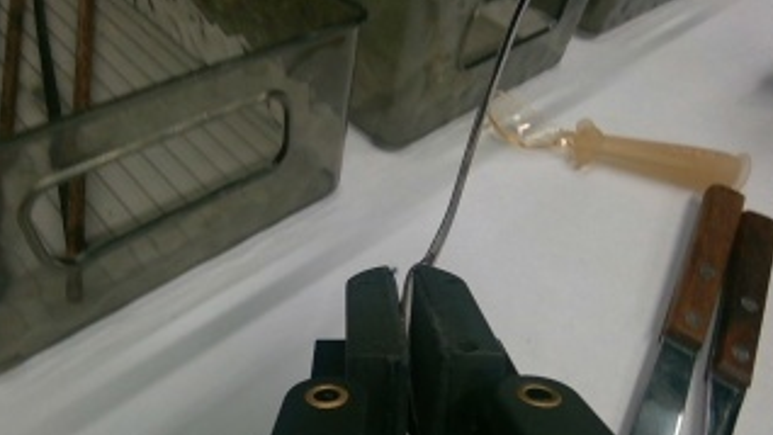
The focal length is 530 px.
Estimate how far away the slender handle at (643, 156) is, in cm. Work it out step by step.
True span ≈ 8.1 cm
Opposite edges: (573, 141), (744, 178)
Span in the image = √((744 − 573)² + (178 − 141)²) = 175 px
Distance = focal length × true span / span in the image = 530 × 8.1 / 175 = 24.5 cm
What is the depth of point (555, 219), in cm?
23.4
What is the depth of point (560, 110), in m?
0.29
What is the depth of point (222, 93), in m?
0.15
